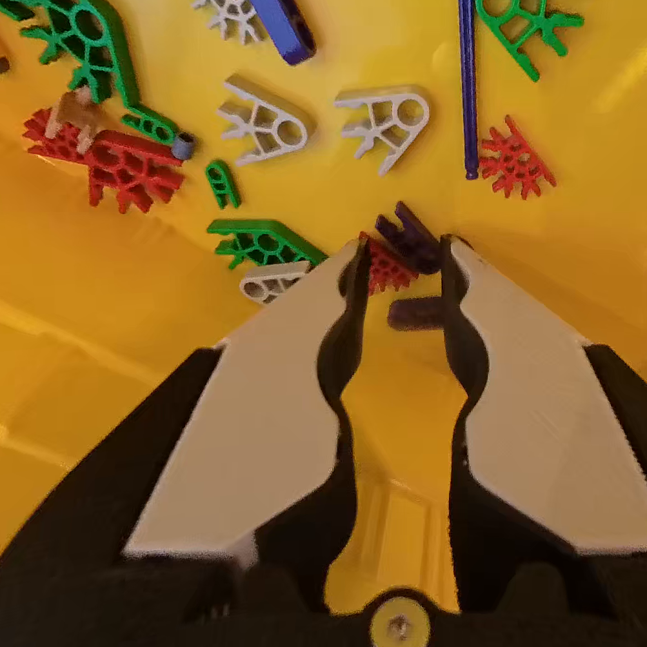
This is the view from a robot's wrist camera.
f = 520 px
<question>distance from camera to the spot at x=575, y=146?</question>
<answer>12.3 centimeters</answer>
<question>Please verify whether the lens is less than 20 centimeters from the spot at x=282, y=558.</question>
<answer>Yep</answer>
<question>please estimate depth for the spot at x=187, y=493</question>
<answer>7.5 centimeters</answer>
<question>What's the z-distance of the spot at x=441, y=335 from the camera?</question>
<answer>17.8 centimeters</answer>
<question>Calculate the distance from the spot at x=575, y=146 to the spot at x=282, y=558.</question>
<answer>11.6 centimeters</answer>
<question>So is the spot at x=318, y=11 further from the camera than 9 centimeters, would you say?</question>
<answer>Yep</answer>
